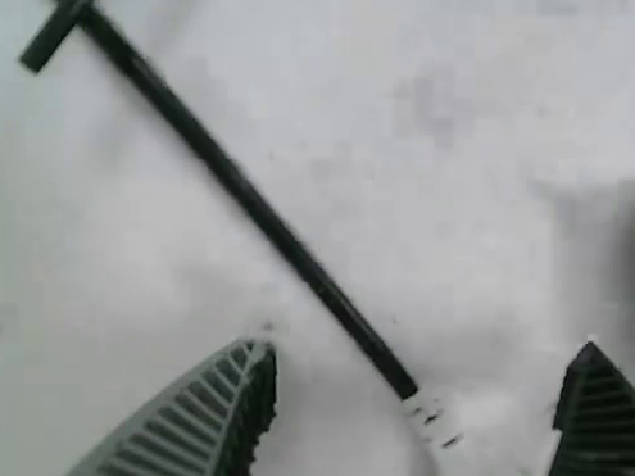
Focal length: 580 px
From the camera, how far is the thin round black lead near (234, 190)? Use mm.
124 mm.

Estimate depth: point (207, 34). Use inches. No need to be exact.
5 in.

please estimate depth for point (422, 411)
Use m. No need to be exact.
0.14 m.

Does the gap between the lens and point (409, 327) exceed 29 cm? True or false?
False.

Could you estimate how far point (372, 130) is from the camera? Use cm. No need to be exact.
12 cm.

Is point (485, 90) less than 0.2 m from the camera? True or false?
True.

